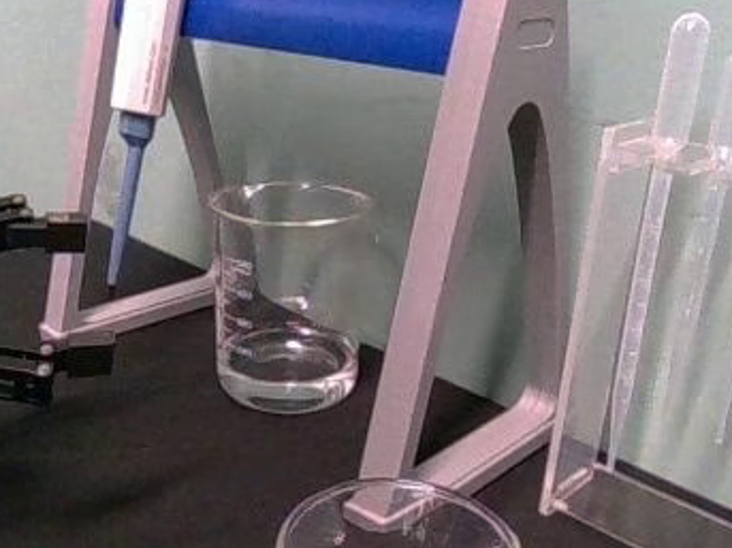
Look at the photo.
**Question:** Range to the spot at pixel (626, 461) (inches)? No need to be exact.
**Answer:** 18in

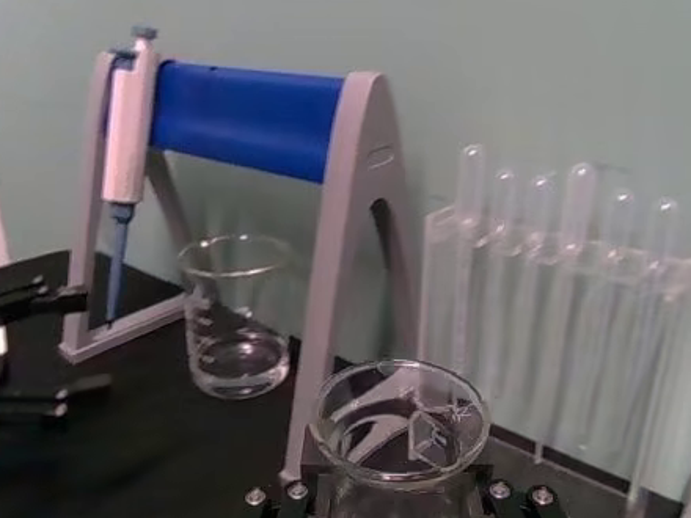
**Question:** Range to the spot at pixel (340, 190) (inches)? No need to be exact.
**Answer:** 15in

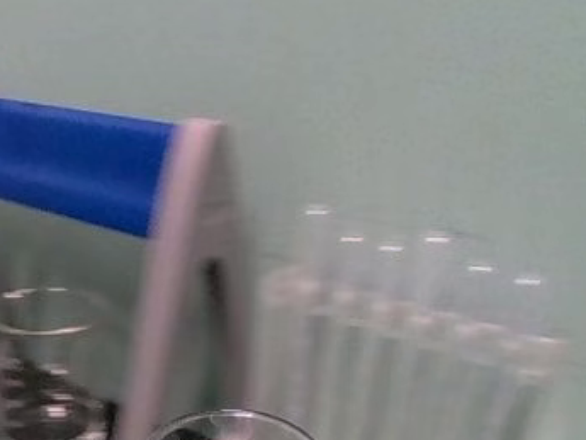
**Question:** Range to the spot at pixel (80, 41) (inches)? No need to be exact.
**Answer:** 20in

